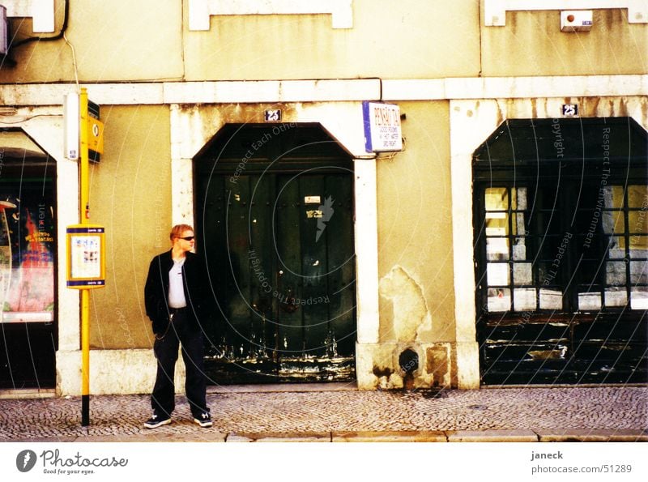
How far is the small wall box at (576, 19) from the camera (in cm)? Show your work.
Opposite edges: (560, 21), (593, 20)
Real size ≈ 40.3 cm
Size in pixels = sqrt((593 - 560)^2 + (21 - 20)^2) = 33 px
Focal length ≈ 580 px
Depth = focal length * real size / size in pixels = 580 * 40.3 / 33 = 708.3 cm
